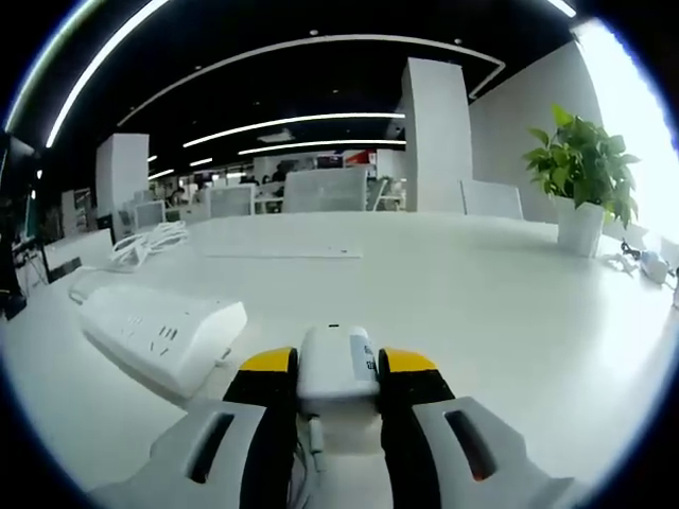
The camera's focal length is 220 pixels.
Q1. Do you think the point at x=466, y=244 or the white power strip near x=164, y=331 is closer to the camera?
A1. the white power strip near x=164, y=331

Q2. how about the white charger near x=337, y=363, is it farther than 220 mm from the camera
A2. no

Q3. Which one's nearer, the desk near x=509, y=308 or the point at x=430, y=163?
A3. the desk near x=509, y=308

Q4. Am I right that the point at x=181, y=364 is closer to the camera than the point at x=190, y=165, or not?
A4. yes

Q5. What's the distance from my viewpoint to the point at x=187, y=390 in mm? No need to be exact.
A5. 88 mm

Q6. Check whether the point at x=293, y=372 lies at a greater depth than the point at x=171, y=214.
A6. no

